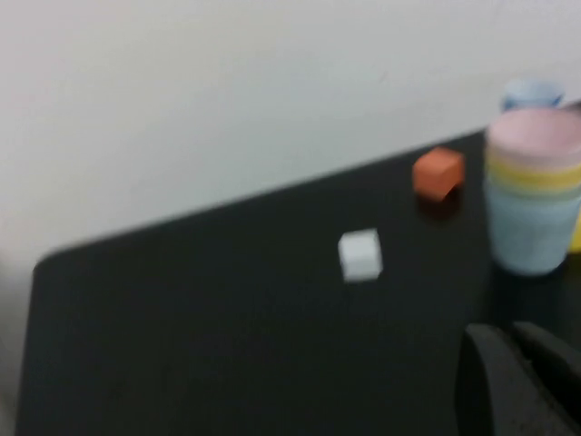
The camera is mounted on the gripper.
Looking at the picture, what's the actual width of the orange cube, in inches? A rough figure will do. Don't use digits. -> Two inches.
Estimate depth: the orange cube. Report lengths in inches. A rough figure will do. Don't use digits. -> Twenty-four inches.
